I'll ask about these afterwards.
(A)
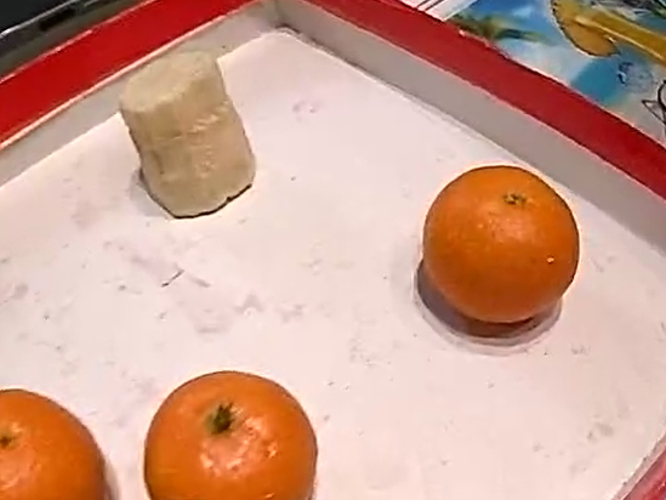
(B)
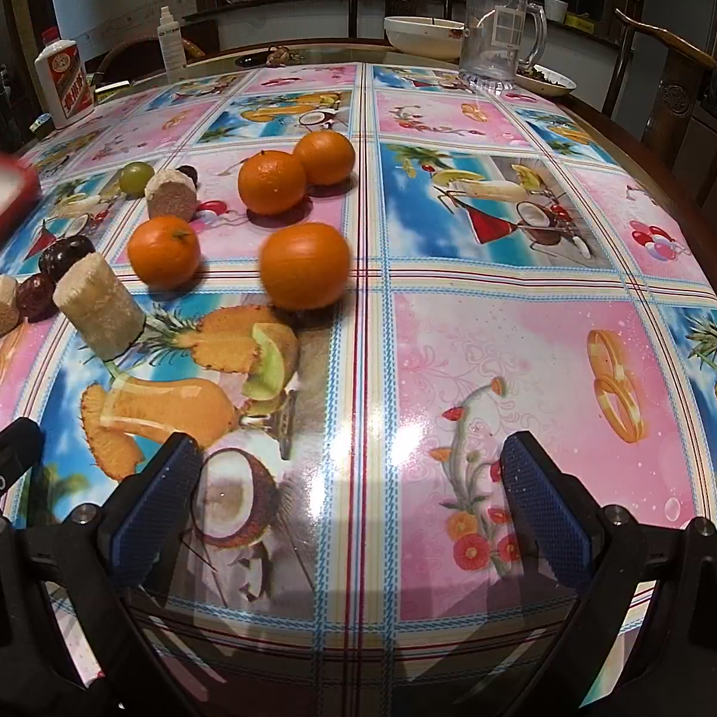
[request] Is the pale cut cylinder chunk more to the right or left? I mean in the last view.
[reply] left
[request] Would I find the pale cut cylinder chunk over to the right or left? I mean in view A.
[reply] left
